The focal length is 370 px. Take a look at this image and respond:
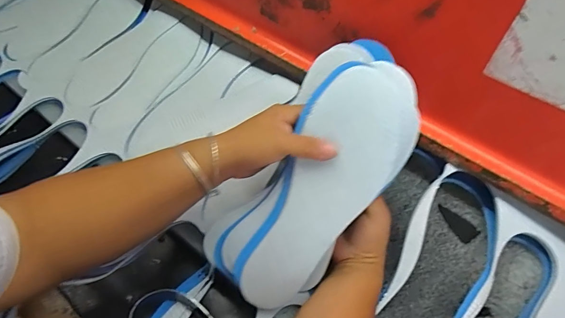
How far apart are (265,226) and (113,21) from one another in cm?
50.4

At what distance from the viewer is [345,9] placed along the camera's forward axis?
45.0cm

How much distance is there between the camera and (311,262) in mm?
395

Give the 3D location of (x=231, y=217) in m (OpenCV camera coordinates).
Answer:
(-0.060, 0.070, 0.437)

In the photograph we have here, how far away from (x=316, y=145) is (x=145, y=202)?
18.0 centimetres

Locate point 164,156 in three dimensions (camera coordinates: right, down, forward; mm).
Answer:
(-122, -3, 379)

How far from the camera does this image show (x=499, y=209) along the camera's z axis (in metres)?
0.465

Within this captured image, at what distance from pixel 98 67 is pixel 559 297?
0.731 metres

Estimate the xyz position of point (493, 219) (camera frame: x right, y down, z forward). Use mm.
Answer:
(269, 78, 469)

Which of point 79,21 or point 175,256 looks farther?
point 79,21

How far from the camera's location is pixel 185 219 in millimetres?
463

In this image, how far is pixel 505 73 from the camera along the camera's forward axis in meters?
0.372

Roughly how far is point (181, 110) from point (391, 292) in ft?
1.297

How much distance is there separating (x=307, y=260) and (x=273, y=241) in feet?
0.138

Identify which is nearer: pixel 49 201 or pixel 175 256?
pixel 49 201

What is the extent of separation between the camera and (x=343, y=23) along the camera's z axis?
467 millimetres

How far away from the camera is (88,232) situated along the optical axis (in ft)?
1.155

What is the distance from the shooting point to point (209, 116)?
1.867 ft

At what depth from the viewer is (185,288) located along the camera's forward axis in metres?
0.473

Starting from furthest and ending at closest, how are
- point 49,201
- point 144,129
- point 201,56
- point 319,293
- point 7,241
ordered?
point 201,56 → point 144,129 → point 319,293 → point 49,201 → point 7,241

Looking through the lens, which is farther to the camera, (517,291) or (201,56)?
(201,56)

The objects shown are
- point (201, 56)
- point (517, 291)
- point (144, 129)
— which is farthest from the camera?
point (201, 56)

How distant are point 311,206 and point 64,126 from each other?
1.406ft
